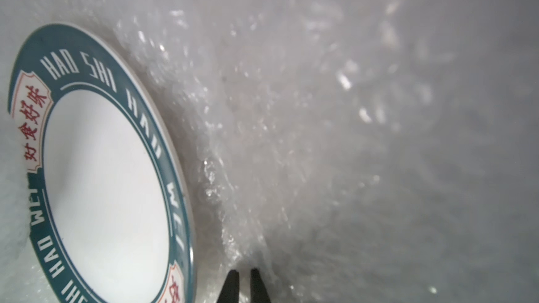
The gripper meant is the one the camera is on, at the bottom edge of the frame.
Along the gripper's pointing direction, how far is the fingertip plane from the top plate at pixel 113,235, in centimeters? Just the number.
4.0

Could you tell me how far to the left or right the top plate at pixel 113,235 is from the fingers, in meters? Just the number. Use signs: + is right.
-0.087

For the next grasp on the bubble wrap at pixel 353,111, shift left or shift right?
right

